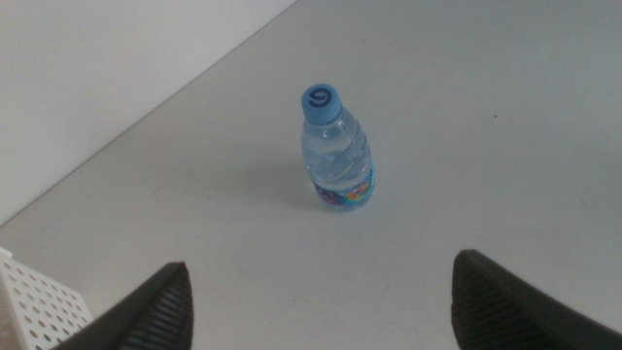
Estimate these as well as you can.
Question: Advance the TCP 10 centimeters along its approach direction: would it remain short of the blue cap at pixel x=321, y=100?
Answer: yep

